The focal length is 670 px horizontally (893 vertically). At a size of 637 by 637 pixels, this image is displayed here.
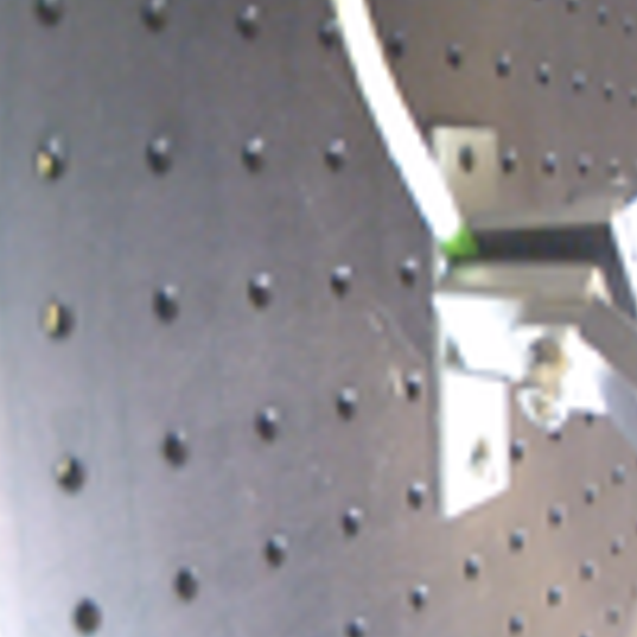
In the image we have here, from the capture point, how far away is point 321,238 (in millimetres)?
171

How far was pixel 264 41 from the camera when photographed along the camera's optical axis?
15.9 cm

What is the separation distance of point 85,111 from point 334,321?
75 millimetres

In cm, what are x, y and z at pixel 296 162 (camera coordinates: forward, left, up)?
(16.6, 0.6, 2.9)

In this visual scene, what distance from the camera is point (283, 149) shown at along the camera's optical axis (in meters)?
0.163

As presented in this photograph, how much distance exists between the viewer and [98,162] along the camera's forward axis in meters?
0.135

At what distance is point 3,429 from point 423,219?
12.2 cm

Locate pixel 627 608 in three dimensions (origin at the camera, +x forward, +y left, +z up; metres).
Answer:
(0.279, -0.143, -0.102)

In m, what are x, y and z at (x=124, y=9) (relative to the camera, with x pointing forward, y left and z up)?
(0.137, 0.043, 0.051)

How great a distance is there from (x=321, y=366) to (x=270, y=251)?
0.027 m

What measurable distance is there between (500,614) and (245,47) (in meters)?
0.164

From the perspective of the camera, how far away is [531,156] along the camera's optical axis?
0.224m

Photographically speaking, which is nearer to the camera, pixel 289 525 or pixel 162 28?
pixel 162 28

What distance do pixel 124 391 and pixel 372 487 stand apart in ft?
0.246

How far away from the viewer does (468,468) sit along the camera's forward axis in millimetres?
203

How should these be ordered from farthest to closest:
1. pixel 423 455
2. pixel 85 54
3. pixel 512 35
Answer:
1. pixel 512 35
2. pixel 423 455
3. pixel 85 54

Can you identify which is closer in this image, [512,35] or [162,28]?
[162,28]

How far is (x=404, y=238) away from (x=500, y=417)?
59 mm

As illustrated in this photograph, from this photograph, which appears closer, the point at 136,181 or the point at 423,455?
the point at 136,181

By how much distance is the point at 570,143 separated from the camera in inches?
9.41

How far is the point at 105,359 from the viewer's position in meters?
0.138

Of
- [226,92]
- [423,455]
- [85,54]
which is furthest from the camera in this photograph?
[423,455]

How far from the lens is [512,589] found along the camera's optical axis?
0.225 m
